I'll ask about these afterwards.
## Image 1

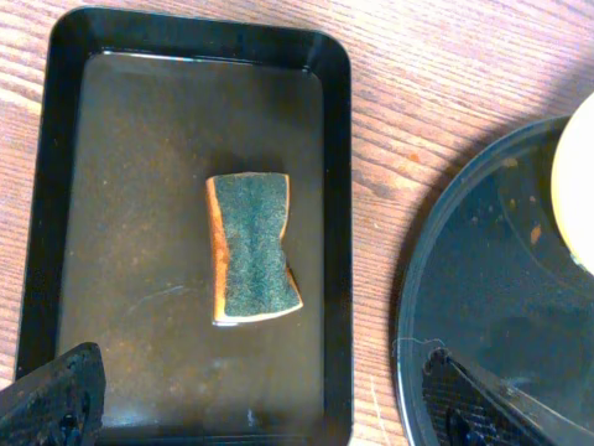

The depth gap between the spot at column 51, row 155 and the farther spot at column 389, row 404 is 55 mm.
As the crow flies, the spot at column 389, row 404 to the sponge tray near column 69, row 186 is 262 mm.
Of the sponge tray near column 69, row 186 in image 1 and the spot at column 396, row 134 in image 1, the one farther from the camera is the spot at column 396, row 134 in image 1.
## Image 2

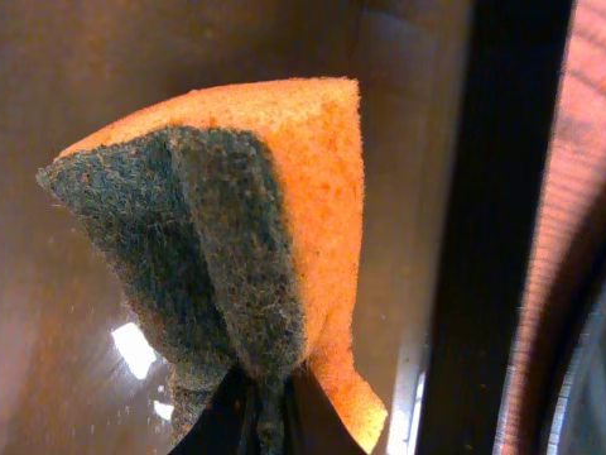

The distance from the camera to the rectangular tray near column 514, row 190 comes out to 129 mm.
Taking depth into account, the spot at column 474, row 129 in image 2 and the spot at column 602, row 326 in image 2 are 89 mm apart.
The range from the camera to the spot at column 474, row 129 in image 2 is 148 mm.
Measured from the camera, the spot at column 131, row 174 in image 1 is 263 mm away.
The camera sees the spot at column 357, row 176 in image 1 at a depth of 303 mm.
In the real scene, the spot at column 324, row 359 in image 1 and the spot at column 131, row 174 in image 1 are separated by 181 mm, point to point.
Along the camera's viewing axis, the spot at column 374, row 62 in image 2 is 148 mm out.
